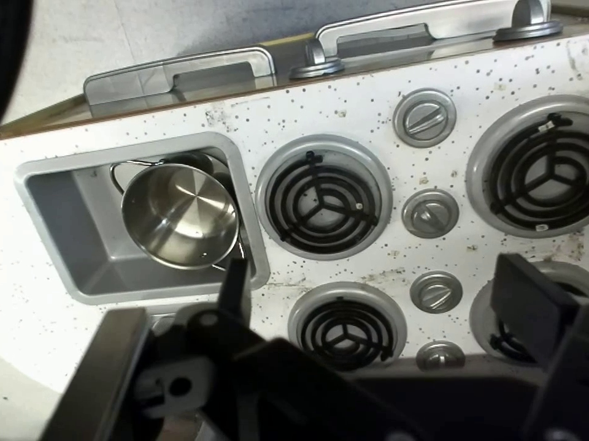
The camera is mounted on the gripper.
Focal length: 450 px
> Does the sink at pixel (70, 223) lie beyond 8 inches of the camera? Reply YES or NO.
YES
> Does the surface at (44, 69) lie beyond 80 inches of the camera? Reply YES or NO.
NO
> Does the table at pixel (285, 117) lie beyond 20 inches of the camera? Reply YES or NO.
NO
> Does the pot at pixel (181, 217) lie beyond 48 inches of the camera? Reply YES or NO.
NO
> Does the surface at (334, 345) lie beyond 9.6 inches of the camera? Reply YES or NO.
YES
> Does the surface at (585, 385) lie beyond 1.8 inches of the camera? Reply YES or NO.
YES
